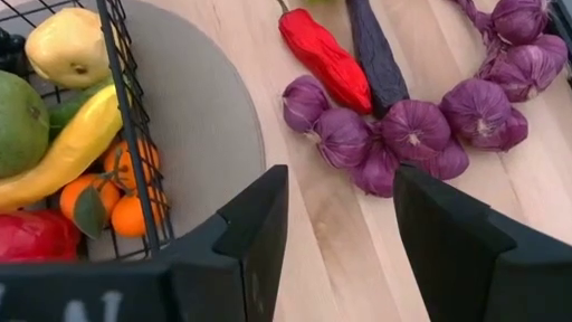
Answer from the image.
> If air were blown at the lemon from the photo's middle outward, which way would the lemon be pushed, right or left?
left
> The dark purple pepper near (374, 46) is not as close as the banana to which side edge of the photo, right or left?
left
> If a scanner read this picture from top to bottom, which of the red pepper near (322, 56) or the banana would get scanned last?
the banana
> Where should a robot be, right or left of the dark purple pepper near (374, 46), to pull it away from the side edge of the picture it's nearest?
left
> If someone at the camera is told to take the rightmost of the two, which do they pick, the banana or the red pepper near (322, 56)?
the red pepper
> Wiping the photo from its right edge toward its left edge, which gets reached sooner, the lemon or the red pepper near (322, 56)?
the red pepper
